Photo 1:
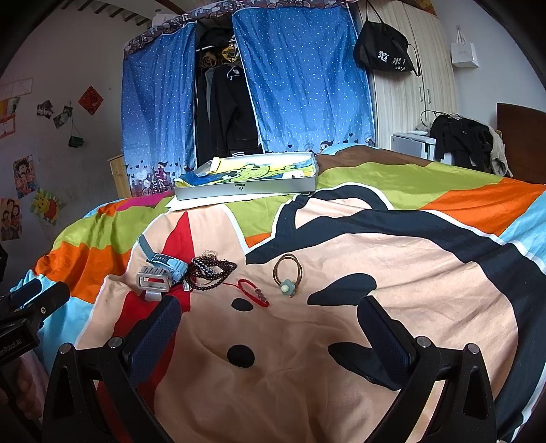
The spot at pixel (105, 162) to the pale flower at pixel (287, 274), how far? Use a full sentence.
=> The direct distance between the spot at pixel (105, 162) and the pale flower at pixel (287, 274) works out to 272 cm.
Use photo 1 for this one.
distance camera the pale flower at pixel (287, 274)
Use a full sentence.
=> The pale flower at pixel (287, 274) sits 34 cm from the camera.
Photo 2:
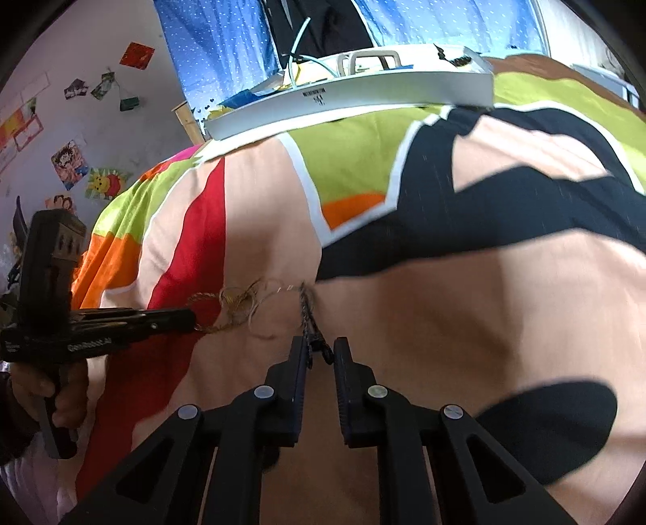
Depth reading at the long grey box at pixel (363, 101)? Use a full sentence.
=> The distance from the camera to the long grey box at pixel (363, 101) is 18 cm.
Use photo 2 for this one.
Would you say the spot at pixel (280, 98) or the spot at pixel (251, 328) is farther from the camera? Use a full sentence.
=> From the camera's viewpoint, the farther of the spot at pixel (280, 98) and the spot at pixel (251, 328) is the spot at pixel (280, 98).
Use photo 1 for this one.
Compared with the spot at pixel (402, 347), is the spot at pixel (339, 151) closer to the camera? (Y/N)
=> N.
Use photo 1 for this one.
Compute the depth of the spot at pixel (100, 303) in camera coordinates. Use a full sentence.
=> Seen from the camera, the spot at pixel (100, 303) lies at a depth of 26 cm.
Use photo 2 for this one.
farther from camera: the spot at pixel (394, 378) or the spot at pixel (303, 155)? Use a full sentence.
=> Ranking the spot at pixel (394, 378) and the spot at pixel (303, 155) by depth, the farther comes out as the spot at pixel (303, 155).
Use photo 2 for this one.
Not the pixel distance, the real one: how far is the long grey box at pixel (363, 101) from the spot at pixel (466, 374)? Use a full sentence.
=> The vector from the long grey box at pixel (363, 101) to the spot at pixel (466, 374) has a length of 23 cm.
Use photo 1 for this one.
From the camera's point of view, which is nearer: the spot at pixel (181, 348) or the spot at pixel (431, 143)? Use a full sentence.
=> The spot at pixel (181, 348) and the spot at pixel (431, 143) differ in depth, and the closer of them is the spot at pixel (181, 348).
